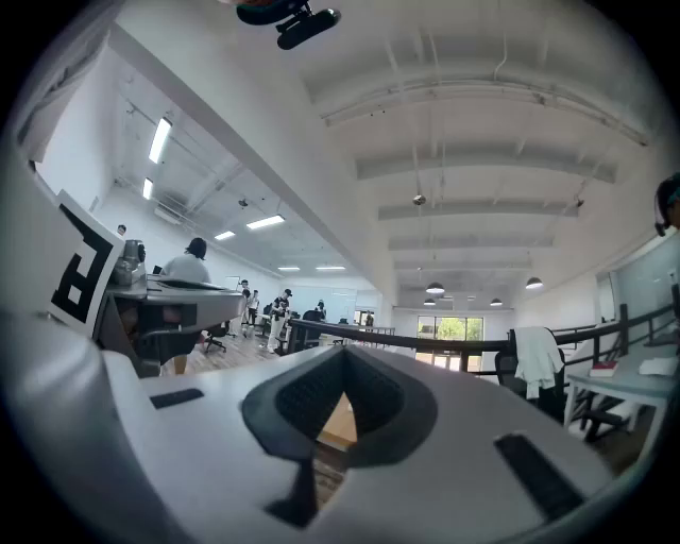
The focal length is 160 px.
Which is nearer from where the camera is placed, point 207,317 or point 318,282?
point 207,317

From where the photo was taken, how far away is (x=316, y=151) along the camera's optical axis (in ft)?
5.498

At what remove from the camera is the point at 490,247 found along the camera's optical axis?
364.4cm

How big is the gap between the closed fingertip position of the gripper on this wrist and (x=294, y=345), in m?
1.605

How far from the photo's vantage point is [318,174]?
176.0 cm

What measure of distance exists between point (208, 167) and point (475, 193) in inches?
213.36

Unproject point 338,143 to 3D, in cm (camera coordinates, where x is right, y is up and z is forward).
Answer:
(-10.1, 186.4, 207.9)

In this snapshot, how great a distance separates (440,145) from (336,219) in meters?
2.001

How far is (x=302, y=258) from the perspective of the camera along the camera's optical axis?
619.1 cm

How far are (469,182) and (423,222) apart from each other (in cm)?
149.3

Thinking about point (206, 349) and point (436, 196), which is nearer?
point (206, 349)

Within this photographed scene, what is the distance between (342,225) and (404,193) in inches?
67.43

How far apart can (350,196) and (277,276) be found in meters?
5.046

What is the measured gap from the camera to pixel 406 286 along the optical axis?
19.998 ft

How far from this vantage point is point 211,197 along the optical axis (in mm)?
3207

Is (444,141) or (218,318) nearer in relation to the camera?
(218,318)

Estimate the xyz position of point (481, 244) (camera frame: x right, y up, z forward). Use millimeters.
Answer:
(3919, 617, 3734)

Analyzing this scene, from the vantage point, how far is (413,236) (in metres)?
4.395

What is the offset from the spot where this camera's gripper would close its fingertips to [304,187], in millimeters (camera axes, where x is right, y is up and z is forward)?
(-427, 898, 1472)

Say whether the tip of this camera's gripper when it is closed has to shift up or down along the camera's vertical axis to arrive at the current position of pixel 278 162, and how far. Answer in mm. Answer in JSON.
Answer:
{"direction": "up", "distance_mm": 1006}

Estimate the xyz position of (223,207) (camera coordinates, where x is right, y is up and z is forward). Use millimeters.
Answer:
(-3429, 1662, 3728)

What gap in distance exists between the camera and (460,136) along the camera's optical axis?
1618 mm

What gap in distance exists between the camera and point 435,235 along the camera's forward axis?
13.462ft

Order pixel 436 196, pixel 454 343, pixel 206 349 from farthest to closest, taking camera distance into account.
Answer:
1. pixel 436 196
2. pixel 206 349
3. pixel 454 343

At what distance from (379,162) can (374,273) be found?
8.104ft

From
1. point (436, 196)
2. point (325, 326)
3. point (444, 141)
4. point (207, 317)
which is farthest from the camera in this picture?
point (436, 196)

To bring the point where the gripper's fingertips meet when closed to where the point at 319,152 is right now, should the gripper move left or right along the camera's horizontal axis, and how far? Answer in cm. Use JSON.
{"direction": "left", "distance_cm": 31.4}
